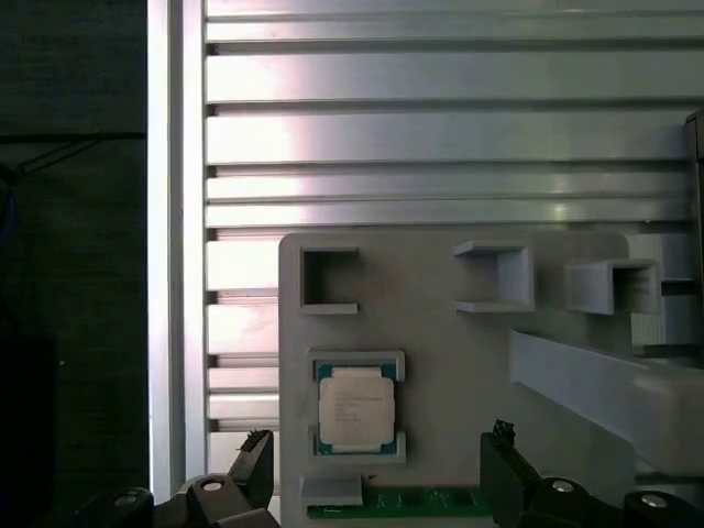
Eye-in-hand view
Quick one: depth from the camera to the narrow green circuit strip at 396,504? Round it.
Approximately 25 centimeters.
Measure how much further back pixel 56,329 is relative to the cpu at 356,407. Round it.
Approximately 86 centimeters.
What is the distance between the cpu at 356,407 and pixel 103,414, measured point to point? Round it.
Approximately 110 centimeters.
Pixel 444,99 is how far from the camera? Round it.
Approximately 28 centimeters.
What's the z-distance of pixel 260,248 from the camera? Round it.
Approximately 28 centimeters.
